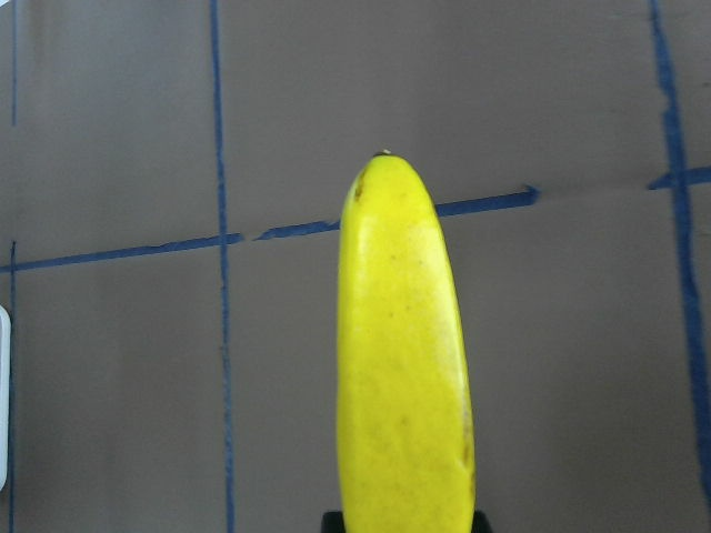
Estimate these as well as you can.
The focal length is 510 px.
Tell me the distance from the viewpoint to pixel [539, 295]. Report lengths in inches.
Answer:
14.6 inches
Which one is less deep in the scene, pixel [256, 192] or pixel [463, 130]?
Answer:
pixel [463, 130]
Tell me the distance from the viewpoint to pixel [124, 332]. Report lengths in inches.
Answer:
23.4 inches
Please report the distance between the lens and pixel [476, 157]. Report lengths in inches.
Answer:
15.7 inches
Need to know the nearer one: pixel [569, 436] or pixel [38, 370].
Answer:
pixel [569, 436]
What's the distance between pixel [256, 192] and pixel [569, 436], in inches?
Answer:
13.6 inches
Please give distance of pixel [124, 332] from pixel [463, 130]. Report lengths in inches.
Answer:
17.3 inches
